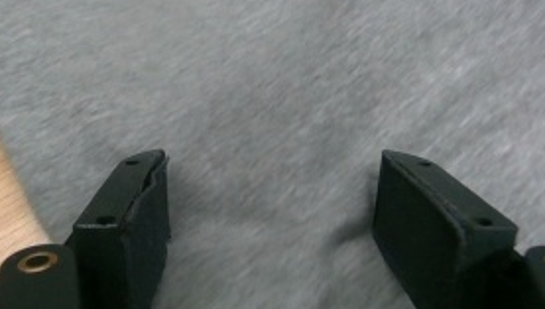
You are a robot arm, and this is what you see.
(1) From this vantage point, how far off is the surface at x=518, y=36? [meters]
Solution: Somewhere near 0.137 meters.
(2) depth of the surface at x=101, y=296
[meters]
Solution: I'd estimate 0.066 meters.
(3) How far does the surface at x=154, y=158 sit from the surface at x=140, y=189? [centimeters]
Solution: Somewhere around 1.3 centimeters.
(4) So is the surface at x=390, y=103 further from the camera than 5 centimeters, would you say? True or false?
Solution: true
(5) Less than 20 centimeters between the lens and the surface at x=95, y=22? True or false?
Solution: true
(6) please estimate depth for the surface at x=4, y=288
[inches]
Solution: 2.2 inches or so.
